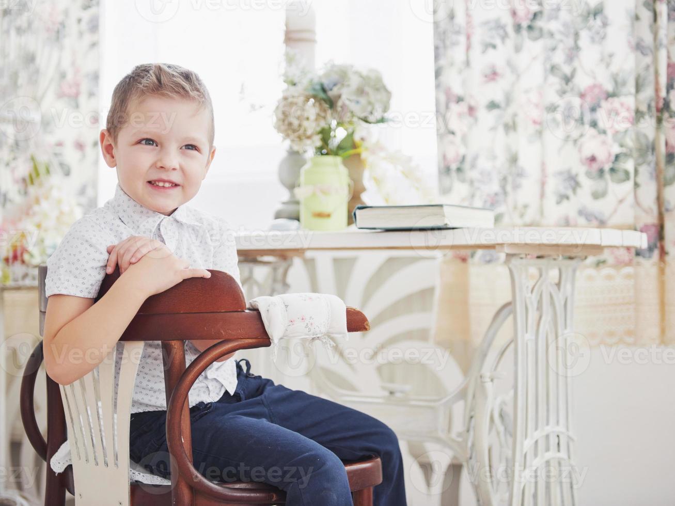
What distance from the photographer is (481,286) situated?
1.79 m

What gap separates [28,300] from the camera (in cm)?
216

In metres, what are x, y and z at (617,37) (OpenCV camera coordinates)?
(0.70, -0.53, 1.70)

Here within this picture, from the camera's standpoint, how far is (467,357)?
1.84m

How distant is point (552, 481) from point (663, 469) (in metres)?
0.52

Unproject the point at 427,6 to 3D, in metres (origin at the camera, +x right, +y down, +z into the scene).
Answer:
(0.25, -0.68, 1.88)

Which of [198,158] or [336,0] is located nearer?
[198,158]

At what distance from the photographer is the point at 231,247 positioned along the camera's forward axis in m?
1.09

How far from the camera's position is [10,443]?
2.20 metres

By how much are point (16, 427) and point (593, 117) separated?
1983mm

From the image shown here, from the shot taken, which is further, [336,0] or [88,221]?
[336,0]

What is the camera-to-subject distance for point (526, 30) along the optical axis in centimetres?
176

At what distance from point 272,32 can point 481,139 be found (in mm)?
815

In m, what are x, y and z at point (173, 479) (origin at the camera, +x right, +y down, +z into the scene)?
(-0.18, 0.25, 0.75)

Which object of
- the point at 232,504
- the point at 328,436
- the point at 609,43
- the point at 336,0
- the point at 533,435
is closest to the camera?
the point at 232,504

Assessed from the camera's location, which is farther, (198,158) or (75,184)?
(75,184)

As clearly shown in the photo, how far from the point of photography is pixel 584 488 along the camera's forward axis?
1.81 m

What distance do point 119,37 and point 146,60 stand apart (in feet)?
0.41

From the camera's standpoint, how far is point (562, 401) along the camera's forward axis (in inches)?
56.3

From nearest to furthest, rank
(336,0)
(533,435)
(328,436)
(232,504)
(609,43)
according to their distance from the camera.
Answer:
(232,504) < (328,436) < (533,435) < (609,43) < (336,0)

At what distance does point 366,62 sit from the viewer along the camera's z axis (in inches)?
81.2

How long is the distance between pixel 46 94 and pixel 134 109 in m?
1.38

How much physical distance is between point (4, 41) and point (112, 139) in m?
1.45
